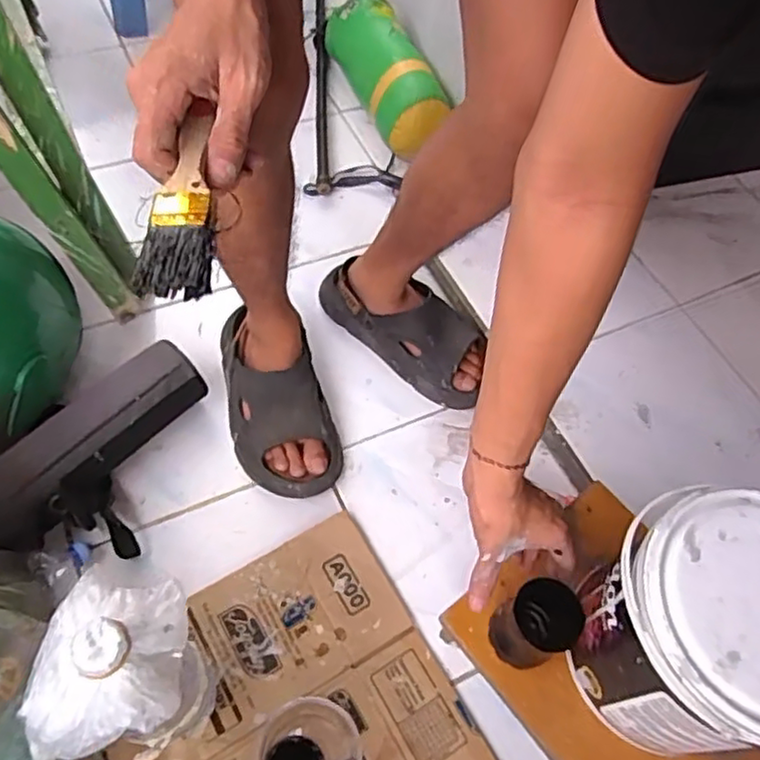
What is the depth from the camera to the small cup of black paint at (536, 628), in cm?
58.5
